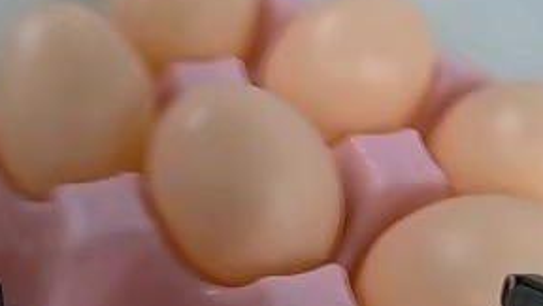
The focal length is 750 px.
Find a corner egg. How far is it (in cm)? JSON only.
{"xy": [244, 186], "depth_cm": 14.1}
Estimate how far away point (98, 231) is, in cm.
13.6
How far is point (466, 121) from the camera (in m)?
0.165
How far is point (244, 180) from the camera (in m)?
0.141
